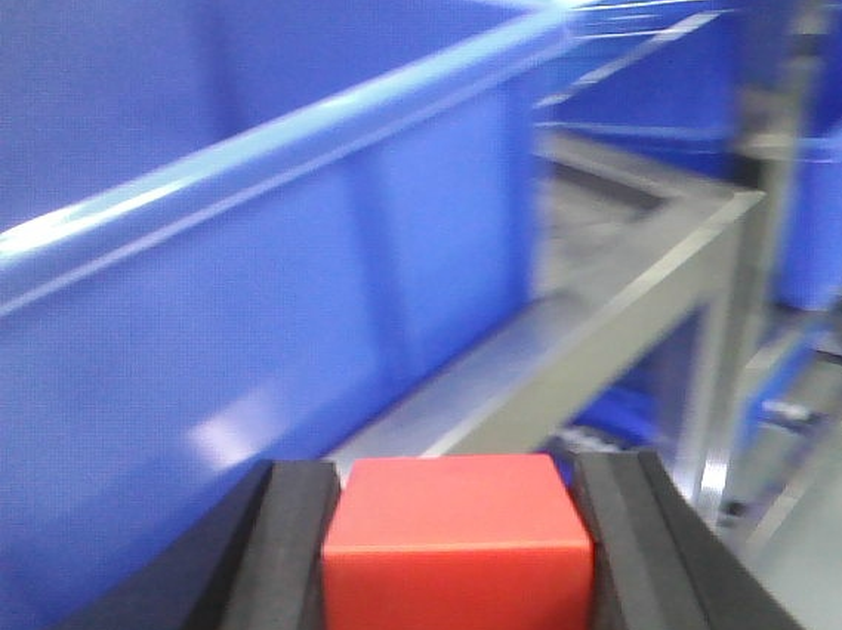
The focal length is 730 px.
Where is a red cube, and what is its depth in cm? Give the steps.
Position in the image: (456, 590)
Edge pixels: (324, 581), (592, 581)
Size in the image = 592 − 324 = 268 px
Real size ≈ 3.3 cm
Distance from the camera = focal length × real size ÷ size in the image = 730 × 3.3 ÷ 268 = 9.0 cm
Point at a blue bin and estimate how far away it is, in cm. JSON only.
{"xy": [222, 280], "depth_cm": 26.6}
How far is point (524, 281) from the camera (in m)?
0.403
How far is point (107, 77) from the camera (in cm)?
52.2
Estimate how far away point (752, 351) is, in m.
0.635
